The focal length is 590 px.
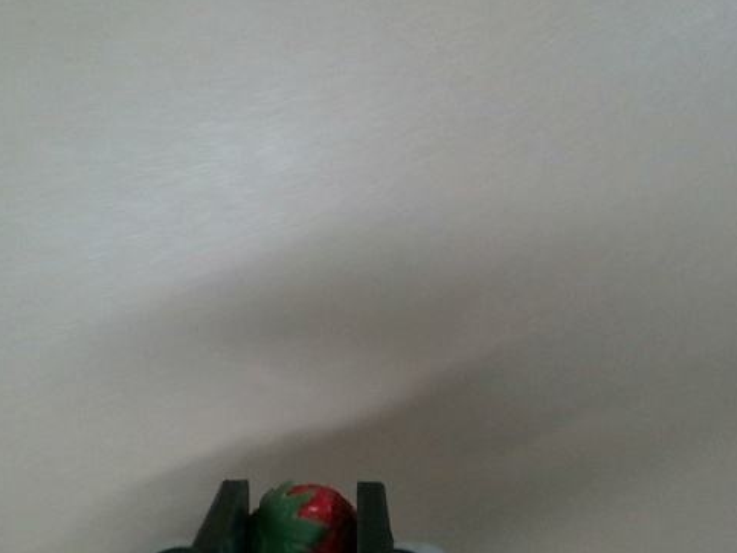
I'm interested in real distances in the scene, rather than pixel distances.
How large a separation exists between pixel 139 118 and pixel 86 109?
1.7cm

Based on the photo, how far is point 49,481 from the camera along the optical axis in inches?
7.72

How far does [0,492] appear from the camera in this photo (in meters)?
0.195

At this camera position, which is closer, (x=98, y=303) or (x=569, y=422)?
(x=98, y=303)

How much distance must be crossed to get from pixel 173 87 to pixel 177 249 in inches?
2.07

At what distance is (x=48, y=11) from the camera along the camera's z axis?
18.5 centimetres

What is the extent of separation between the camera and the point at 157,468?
0.199 metres

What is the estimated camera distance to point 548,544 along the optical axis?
21.7 cm

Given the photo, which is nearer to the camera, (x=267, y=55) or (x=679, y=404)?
(x=267, y=55)

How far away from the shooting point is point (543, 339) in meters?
0.210

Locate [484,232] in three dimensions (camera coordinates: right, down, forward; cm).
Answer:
(3.9, -1.5, 20.5)

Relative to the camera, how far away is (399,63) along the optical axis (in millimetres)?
197

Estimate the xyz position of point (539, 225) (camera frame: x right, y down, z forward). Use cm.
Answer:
(5.8, -1.7, 20.7)

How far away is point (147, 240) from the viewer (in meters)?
0.193

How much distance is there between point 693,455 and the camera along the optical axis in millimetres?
219

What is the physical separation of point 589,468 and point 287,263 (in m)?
0.131

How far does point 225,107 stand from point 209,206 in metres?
0.033

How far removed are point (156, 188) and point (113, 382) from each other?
0.067 metres

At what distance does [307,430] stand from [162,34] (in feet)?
0.459

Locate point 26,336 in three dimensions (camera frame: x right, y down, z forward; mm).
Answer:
(-115, 20, 192)
